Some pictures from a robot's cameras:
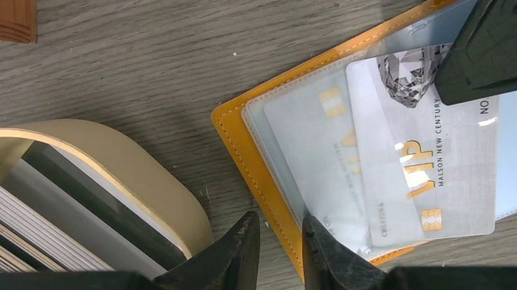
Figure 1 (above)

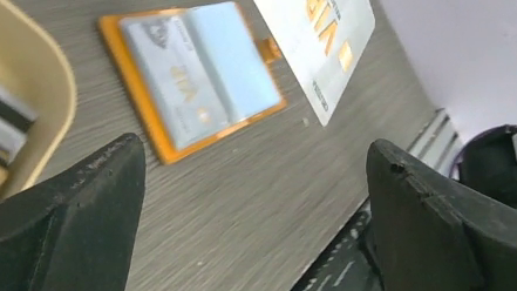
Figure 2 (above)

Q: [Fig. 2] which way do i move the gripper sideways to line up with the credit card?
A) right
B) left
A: B
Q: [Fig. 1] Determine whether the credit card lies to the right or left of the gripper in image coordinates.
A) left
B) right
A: B
